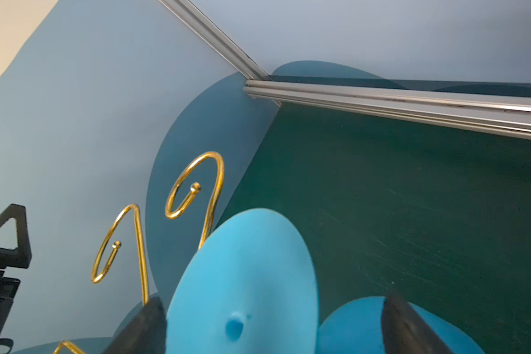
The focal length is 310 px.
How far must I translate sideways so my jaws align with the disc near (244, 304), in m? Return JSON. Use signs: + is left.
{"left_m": 0.006}

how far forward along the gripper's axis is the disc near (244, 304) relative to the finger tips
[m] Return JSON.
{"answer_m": 0.006}

